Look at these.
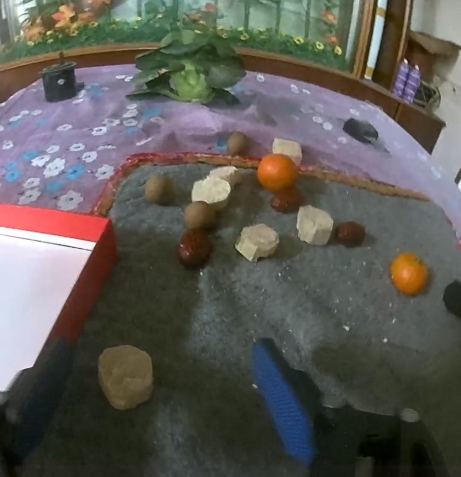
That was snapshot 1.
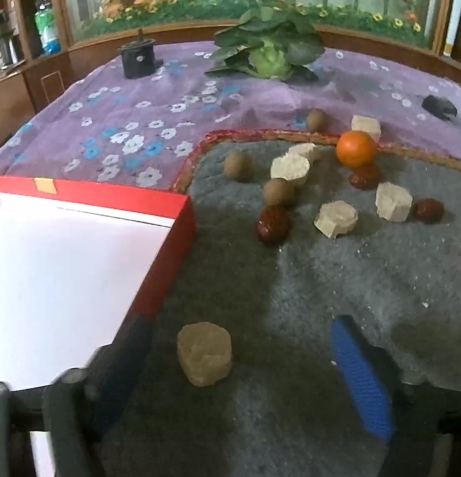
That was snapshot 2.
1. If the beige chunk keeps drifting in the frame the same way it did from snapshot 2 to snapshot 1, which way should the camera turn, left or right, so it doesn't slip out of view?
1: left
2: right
1
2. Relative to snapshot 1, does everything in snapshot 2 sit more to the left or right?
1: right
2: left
1
